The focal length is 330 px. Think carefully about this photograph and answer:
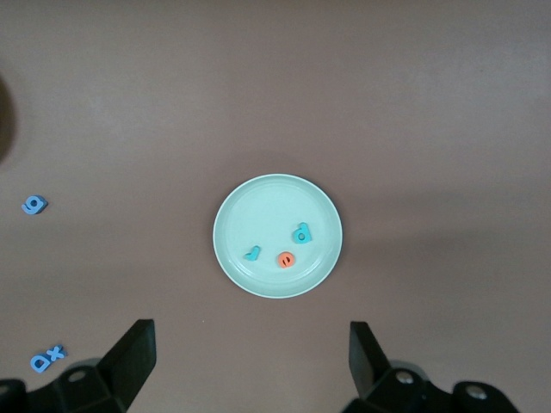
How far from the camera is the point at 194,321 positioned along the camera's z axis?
0.566 metres

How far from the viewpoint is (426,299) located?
0.555m

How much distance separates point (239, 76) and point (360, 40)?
181 millimetres

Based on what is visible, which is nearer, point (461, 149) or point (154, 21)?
point (154, 21)

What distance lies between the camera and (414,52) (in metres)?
0.479

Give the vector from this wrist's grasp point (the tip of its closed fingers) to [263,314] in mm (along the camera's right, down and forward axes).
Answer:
(-14, 121, 399)

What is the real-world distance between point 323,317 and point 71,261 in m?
0.429

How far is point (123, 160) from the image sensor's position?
51.2 centimetres

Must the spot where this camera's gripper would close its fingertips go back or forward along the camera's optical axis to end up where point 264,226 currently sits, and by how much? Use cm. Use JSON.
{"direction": "forward", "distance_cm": 36.4}

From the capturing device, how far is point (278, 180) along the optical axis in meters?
0.505

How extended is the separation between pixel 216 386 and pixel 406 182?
0.481m

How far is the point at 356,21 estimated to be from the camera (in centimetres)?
47.2

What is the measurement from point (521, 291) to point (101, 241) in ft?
2.293

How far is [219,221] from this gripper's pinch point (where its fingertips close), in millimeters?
355

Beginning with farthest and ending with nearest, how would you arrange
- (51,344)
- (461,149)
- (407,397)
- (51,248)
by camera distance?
1. (51,344)
2. (51,248)
3. (461,149)
4. (407,397)

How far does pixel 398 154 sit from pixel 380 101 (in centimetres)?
8.4

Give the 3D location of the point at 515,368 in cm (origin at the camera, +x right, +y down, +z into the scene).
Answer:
(41.7, 28.2, 57.9)

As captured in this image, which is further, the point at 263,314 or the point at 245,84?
the point at 263,314

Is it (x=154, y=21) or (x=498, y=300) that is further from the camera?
(x=498, y=300)

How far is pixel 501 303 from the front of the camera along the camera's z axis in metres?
0.555

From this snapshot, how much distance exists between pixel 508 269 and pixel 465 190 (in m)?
0.157

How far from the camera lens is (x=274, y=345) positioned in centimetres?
57.5

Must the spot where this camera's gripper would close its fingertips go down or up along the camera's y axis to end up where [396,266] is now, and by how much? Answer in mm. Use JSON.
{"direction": "down", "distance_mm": 36}

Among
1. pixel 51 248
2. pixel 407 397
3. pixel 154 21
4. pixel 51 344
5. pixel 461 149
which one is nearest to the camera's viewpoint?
pixel 407 397

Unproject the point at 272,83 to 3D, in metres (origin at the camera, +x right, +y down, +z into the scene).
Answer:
(-0.008, -0.182, 0.489)

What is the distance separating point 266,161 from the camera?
512mm

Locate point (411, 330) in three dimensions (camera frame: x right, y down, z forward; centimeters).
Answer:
(22.8, 21.0, 56.6)
